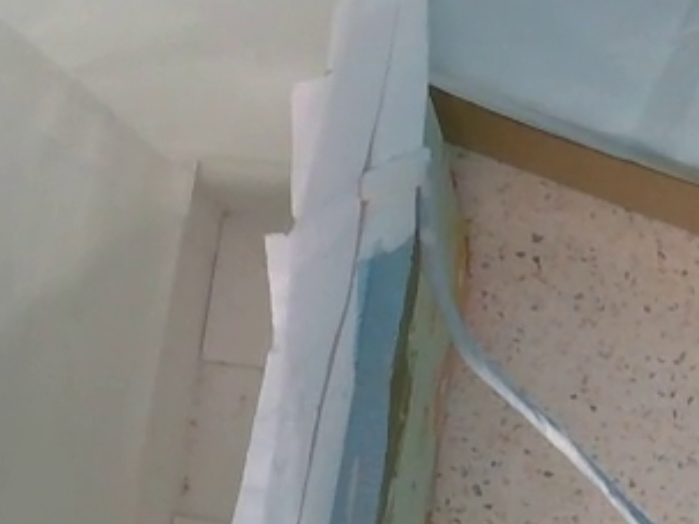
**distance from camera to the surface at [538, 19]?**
0.358 m.

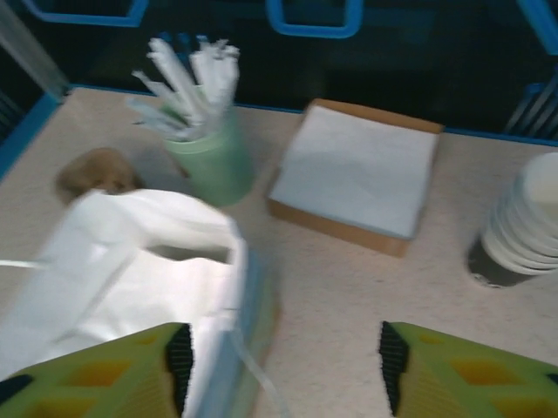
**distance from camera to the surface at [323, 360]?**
0.425 m.

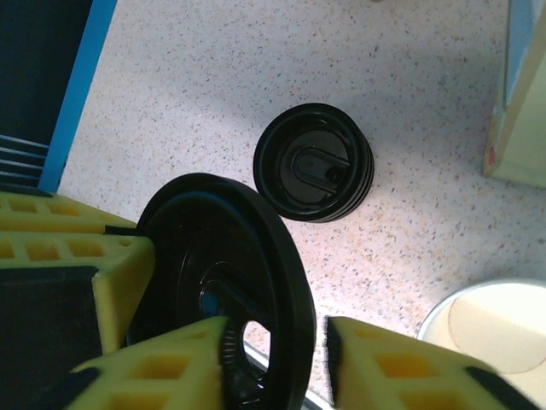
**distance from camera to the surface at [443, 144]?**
0.259 m.

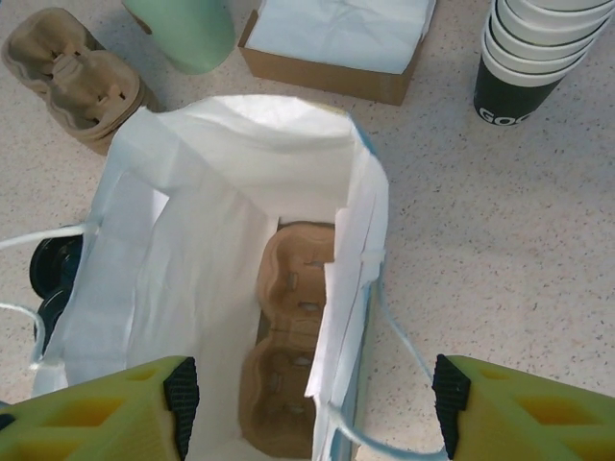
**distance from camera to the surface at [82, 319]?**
0.185 m.

